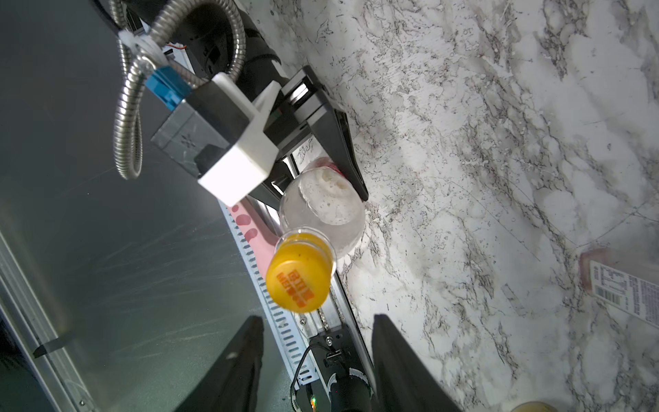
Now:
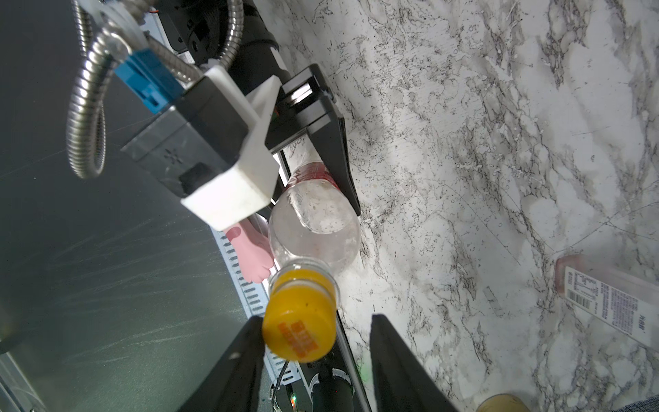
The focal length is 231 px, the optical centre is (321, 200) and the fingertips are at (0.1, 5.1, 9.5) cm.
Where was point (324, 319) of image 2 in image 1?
[317, 268]
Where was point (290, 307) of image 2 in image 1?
[286, 258]
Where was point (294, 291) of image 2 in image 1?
[291, 246]
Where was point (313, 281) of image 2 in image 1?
[310, 242]
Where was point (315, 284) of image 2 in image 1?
[312, 244]
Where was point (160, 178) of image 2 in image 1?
[179, 161]
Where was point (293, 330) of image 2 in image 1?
[290, 279]
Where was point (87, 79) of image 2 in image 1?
[127, 94]
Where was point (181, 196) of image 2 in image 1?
[197, 176]
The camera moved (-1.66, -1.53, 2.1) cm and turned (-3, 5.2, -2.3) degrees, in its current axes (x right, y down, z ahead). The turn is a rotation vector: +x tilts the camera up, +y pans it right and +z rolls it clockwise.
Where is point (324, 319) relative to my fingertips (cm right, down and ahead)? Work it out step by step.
Match in image 1: (317, 268)
Lens distortion: small
Without the rotation = (317, 268) rotated by (3, -5.2, 2.3) degrees = (294, 255)
Parallax in y = 255 - 319 = -64 px
Pixels from centre = 255 - 200 = 55 px
Depth = (focal length * move down - pixels from centre * move ahead) / parallax = (231 * (-1.53) - 55 * 2.1) / (-64) = (-353.43 - 115.5) / (-64) = -468.93 / (-64) = 7.3 cm
Right of the camera: about 0.1 cm
Down from the camera: about 3.5 cm
Offset = (right, down, depth) - fingertips = (0.1, 3.5, 7.3) - (0.1, 5.1, 9.5) = (0.0, -1.6, -2.2) cm
If I closed now, would that point be between the fingertips? no
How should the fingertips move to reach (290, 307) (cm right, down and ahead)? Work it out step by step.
Match in image 1: (286, 258)
Lens distortion: small
Without the rotation = (286, 258) rotated by (3, -5.2, 2.3) degrees = (263, 244)
Parallax in y = 244 - 307 = -63 px
Pixels from centre = 244 - 200 = 44 px
Depth = (focal length * move down - pixels from centre * move ahead) / parallax = (231 * (-1.53) - 44 * 2.1) / (-63) = (-353.43 - 92.4) / (-63) = -445.83 / (-63) = 7.1 cm
Right of the camera: about -0.9 cm
Down from the camera: about 3.1 cm
Offset = (right, down, depth) - fingertips = (-0.9, 3.1, 7.1) - (0.1, 5.1, 9.5) = (-1.0, -2.0, -2.4) cm
If I closed now, would that point be between the fingertips? no
